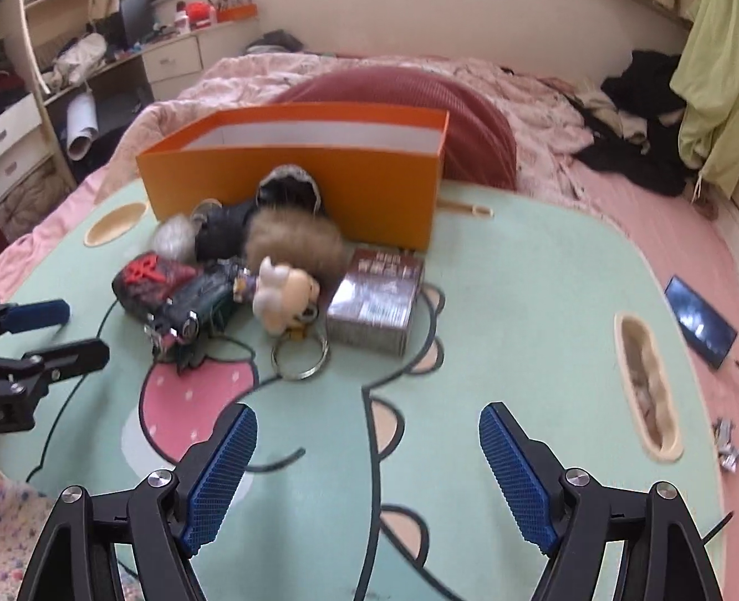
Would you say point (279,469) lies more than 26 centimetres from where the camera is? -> No.
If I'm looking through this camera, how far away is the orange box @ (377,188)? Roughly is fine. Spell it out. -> Nineteen centimetres.
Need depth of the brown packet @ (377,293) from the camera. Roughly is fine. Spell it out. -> Seventeen centimetres.
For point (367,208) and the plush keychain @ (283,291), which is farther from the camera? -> Point (367,208).
